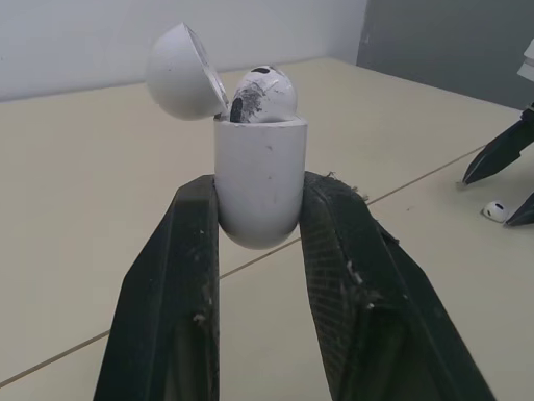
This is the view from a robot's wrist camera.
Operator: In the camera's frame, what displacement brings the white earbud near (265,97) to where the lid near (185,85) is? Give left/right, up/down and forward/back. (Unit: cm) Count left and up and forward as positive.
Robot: [+1.6, +0.2, +0.1]
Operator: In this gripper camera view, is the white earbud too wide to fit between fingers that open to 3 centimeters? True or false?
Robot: False.
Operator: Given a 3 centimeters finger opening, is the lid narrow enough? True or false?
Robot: True.
